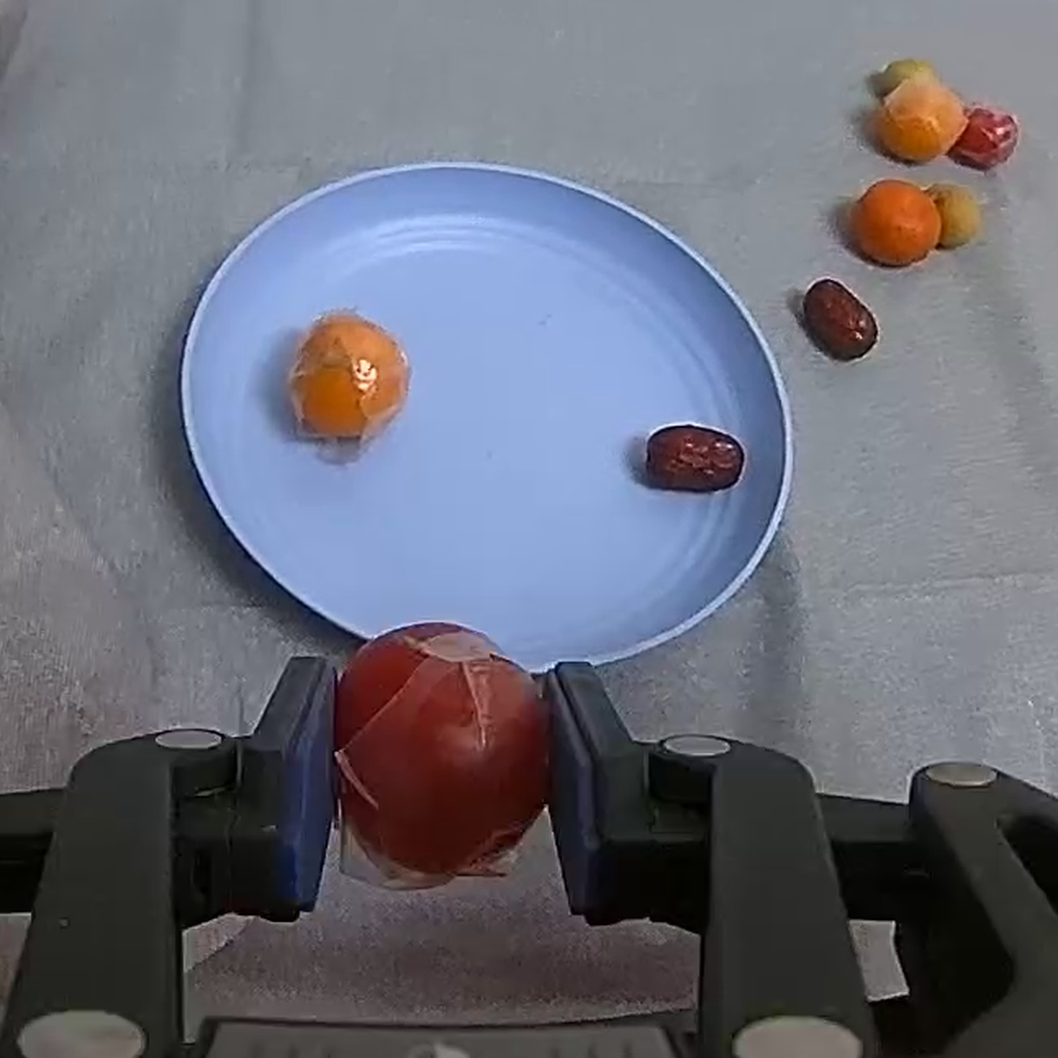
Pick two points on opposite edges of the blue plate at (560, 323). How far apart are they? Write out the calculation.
Physical span: about 20.2 cm
Edges: (183, 354), (790, 470)
Apparent span = sqrt((790 - 183)^2 + (470 - 354)^2) = 618 px
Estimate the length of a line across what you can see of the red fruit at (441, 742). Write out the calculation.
Physical span: about 3.0 cm
Edges: (441, 624), (441, 878)
Apparent span = 878 - 624 = 254 px
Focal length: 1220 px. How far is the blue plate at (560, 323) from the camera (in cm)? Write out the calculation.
Depth = focal length * physical span / apparent span = 1220 * 20.2 / 618 = 39.9 cm
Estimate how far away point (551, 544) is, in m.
0.39
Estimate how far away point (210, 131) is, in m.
0.48
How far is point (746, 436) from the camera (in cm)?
41.0
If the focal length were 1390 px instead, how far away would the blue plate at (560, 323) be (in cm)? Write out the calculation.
Depth = focal length * physical span / apparent span = 1390 * 20.2 / 618 = 45.4 cm
